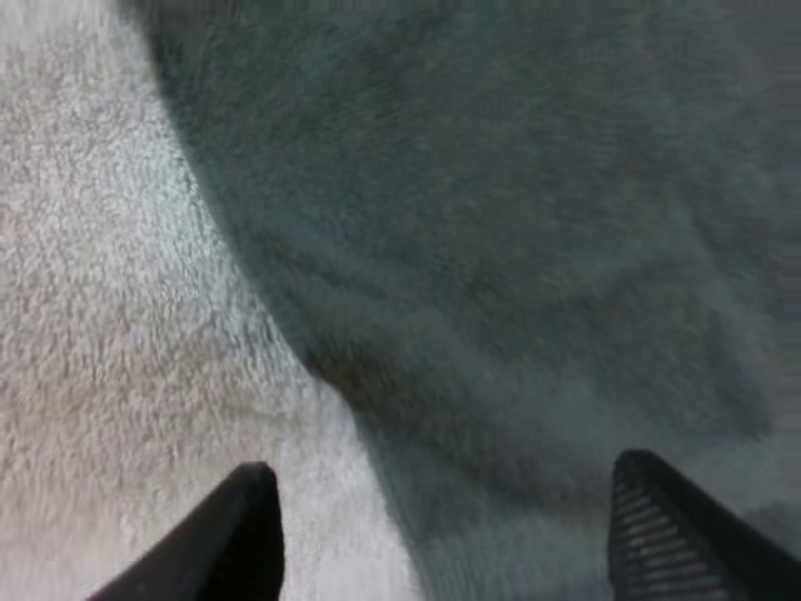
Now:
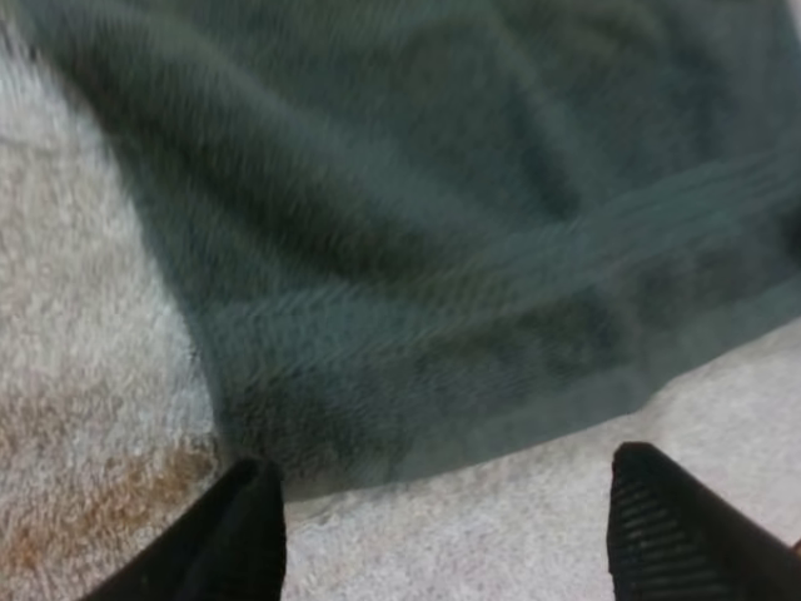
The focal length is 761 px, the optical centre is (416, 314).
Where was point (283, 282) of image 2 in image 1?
[489, 515]
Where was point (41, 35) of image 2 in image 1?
[297, 323]
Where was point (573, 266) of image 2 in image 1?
[759, 476]
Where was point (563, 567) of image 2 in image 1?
out of view
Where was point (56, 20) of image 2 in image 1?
[308, 308]
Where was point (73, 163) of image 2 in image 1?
[318, 426]
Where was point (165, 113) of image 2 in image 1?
[395, 379]
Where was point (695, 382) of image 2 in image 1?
out of view
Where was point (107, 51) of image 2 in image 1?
[348, 330]
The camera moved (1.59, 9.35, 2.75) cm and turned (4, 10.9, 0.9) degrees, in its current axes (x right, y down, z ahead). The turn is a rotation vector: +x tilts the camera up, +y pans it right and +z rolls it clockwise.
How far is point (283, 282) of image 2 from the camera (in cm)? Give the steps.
Same point in image 1: (489, 515)
Lens distortion: small
Corrected for the turn = (489, 515) rotated by (-4, -10.9, -0.9) degrees = (347, 573)
Parallax in y = 573 - 282 = 291 px
Pixels from centre = 573 - 314 = 259 px
Depth = (focal length * move down - pixels from centre * move ahead) / parallax = (761 * 9.35 - 259 * 2.75) / 291 = (7115.35 - 712.25) / 291 = 6403.1 / 291 = 22.0 cm
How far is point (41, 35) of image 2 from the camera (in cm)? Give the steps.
Same point in image 1: (297, 323)
Lens distortion: small
Corrected for the turn = (297, 323) rotated by (-4, -10.9, -0.9) degrees = (142, 381)
Parallax in y = 381 - 35 = 346 px
Pixels from centre = 381 - 314 = 67 px
Depth = (focal length * move down - pixels from centre * move ahead) / parallax = (761 * 9.35 - 67 * 2.75) / 346 = (7115.35 - 184.25) / 346 = 6931.1 / 346 = 20.0 cm
